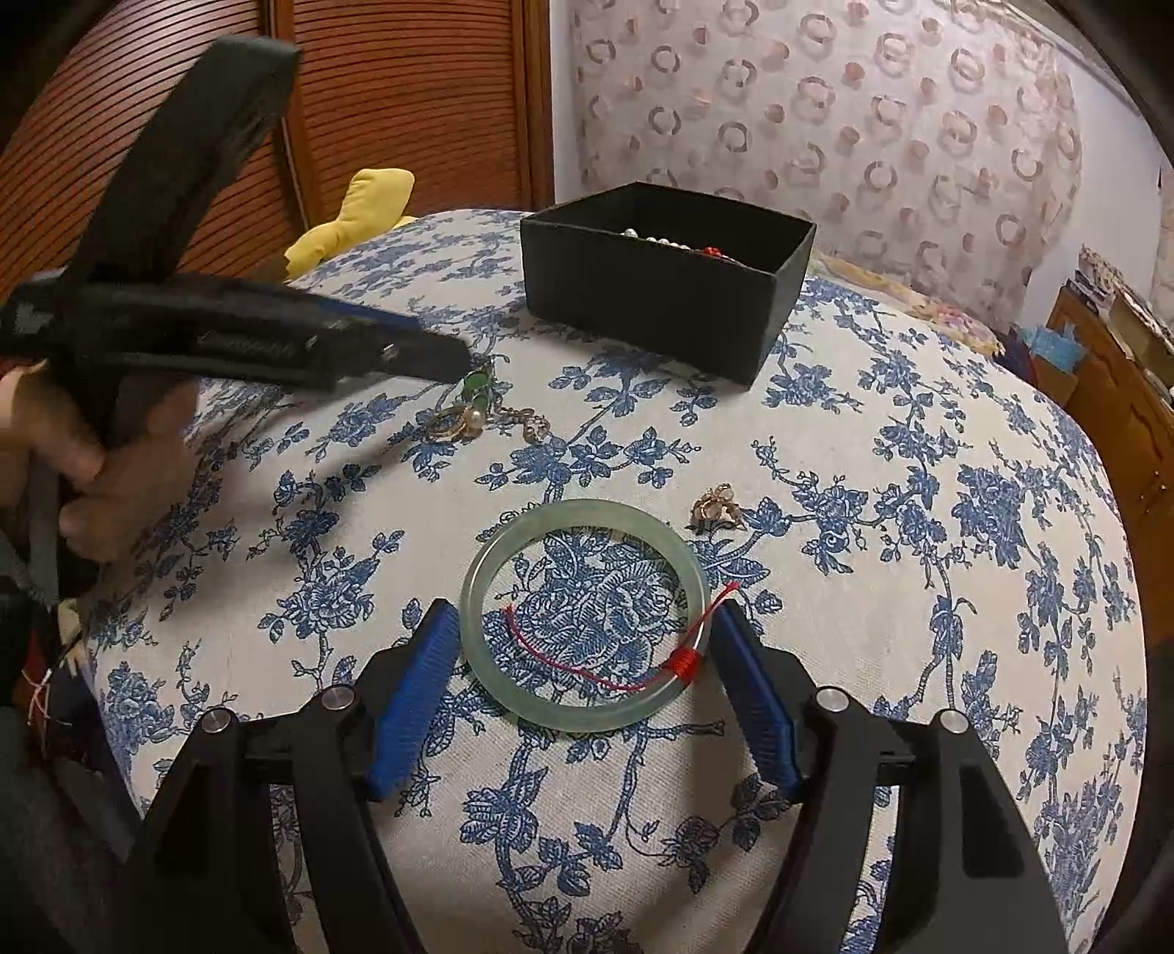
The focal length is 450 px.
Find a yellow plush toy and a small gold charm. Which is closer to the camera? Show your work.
Yellow plush toy: pixel (376, 197), depth ~ 50.3 cm
Small gold charm: pixel (715, 508), depth ~ 14.9 cm
Compare the depths: 14.9 < 50.3
Closer to the camera: small gold charm
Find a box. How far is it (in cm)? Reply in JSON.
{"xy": [690, 306], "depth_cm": 17.9}
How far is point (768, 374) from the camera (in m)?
0.201
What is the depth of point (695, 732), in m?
0.104
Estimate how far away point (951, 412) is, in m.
0.189
